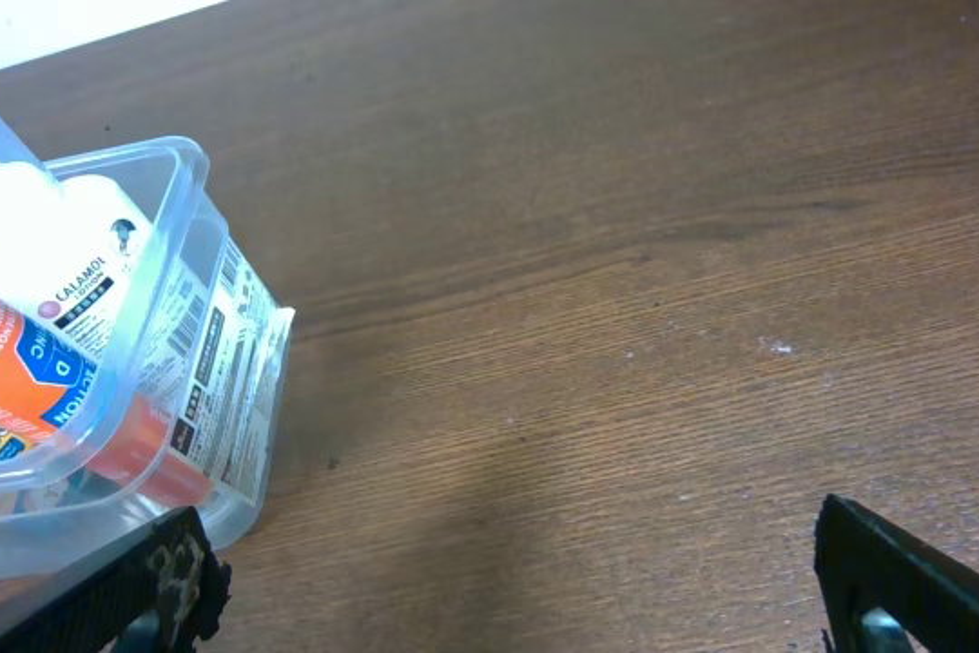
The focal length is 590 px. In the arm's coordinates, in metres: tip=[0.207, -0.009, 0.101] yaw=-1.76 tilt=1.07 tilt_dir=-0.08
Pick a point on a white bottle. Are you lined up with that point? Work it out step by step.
White bottle: pixel (60, 233)
Spot straight below the gripper: (558, 643)
Offset right in the image ≈ -0.151 m
Offset up in the image ≈ 0.112 m
Image right, in the arm's axes = (cos(yaw), sin(yaw)) = (cos(-1.76), sin(-1.76)) = (-0.188, -0.982)
Image up, in the arm's axes = (-sin(yaw), cos(yaw)) = (0.982, -0.188)
Move = offset right × image right + offset up × image up = -0.151 × (-0.188, -0.982) + 0.112 × (0.982, -0.188) = (0.138, 0.127) m
New position = tip + move = (0.207, -0.009) + (0.138, 0.127) = (0.345, 0.118) m
Length of the move = √(0.138² + 0.127²) = 0.188 m
Lined up (within 0.02 m)? 0.188 ≥ 0.02, so no
